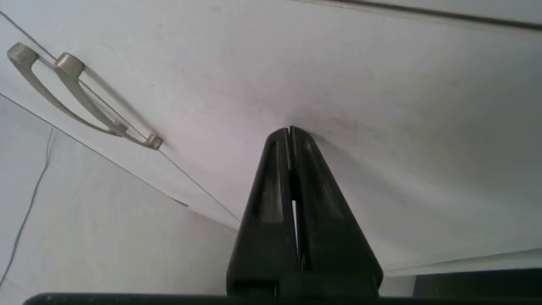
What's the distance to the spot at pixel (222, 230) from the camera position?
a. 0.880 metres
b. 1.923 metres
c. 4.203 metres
a
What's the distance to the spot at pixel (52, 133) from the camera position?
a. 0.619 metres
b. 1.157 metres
b
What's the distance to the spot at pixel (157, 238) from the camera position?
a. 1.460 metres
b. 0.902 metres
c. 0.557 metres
b
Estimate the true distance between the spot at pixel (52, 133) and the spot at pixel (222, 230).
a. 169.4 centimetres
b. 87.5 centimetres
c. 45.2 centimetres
b
